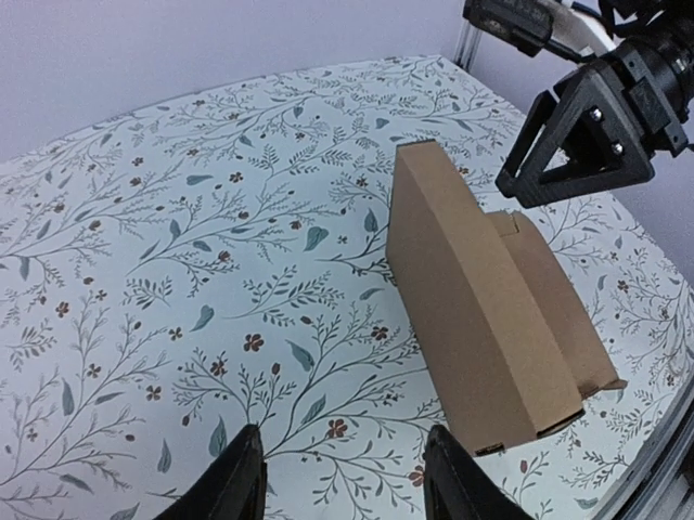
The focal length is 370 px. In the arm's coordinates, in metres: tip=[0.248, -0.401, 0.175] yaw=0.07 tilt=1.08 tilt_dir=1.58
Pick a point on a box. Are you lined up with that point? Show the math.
Box: pixel (514, 352)
Where the gripper would land, going straight down: (319, 475)
Error right in the image ≈ 0.085 m
Error up in the image ≈ 0.045 m
Image right, in the arm's axes = (cos(yaw), sin(yaw)) = (cos(0.07), sin(0.07)) = (0.998, 0.070)
Image up, in the arm's axes = (-sin(yaw), cos(yaw)) = (-0.070, 0.998)
Move = error right × image right + error up × image up = 0.085 × (0.998, 0.070) + 0.045 × (-0.070, 0.998) = (0.082, 0.051) m
Goal = tip + move = (0.248, -0.401) + (0.082, 0.051) = (0.330, -0.350) m
Length of the move = √(0.082² + 0.051²) = 0.097 m
Lined up (within 0.02 m)? 0.097 ≥ 0.02, so no
